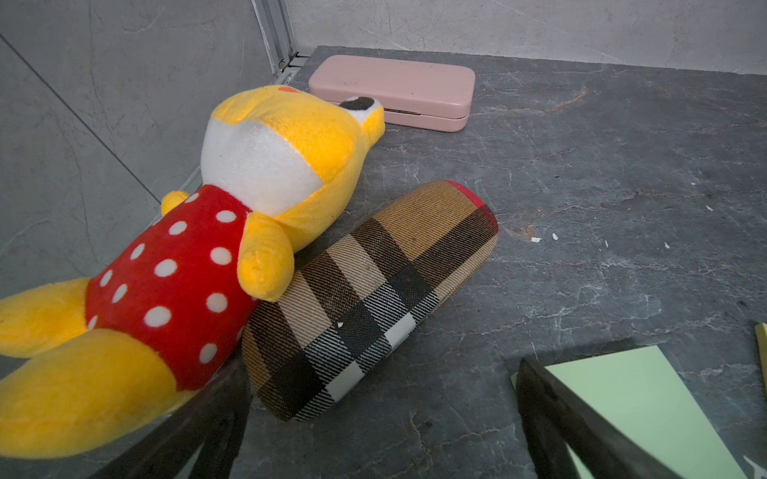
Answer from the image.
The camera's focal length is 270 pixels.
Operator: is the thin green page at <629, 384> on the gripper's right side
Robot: Yes
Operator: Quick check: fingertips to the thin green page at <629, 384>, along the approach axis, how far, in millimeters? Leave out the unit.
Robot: 20
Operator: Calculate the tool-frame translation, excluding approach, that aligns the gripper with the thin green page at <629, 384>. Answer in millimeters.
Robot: right 118; down 32
